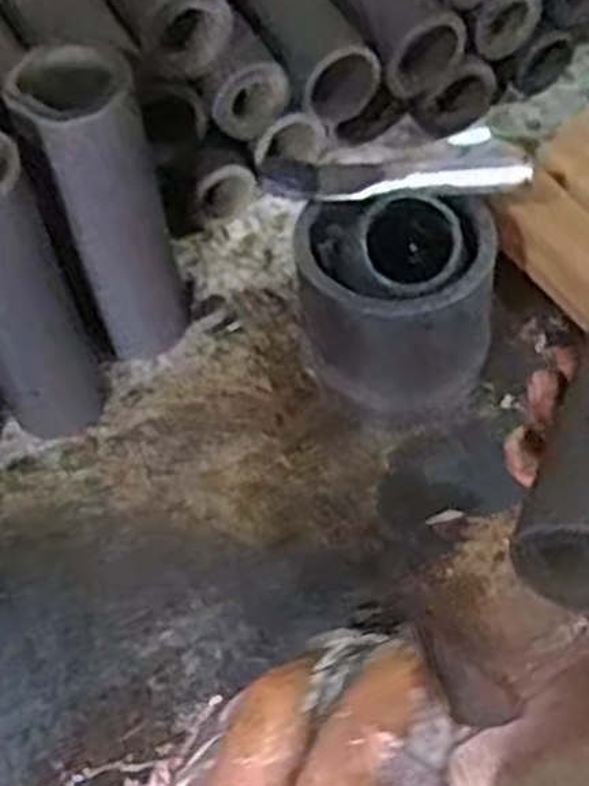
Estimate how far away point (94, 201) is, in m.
0.519
